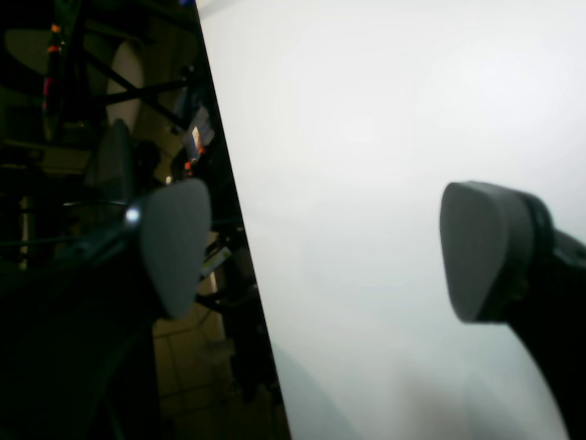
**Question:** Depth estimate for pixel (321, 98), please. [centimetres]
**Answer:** ~34.9 centimetres

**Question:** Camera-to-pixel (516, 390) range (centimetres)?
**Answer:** ~19.1 centimetres

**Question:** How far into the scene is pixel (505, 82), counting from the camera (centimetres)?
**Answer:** ~20.3 centimetres

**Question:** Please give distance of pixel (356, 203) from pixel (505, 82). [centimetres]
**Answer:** ~14.8 centimetres

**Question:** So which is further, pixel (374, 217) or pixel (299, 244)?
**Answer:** pixel (299, 244)

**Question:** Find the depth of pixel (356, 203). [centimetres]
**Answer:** ~30.3 centimetres

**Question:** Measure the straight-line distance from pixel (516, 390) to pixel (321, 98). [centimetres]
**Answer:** ~30.2 centimetres

